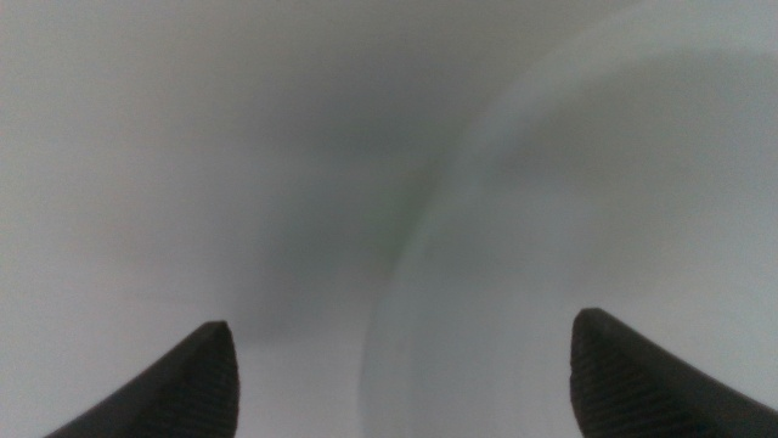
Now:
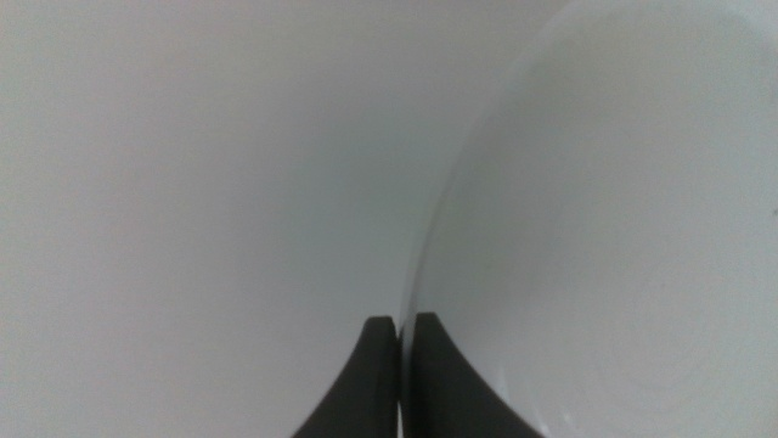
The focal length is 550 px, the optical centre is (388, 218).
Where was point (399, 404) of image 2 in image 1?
on the gripper
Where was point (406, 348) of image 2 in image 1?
on the gripper
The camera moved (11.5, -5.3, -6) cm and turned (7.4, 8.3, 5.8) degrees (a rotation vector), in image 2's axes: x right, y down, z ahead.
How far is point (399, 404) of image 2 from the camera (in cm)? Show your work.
In image 1: it moves with the camera, so can't triangulate
Depth ~ 10.7 cm
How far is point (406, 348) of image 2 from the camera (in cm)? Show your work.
In image 1: it moves with the camera, so can't triangulate
Depth ~ 11.5 cm
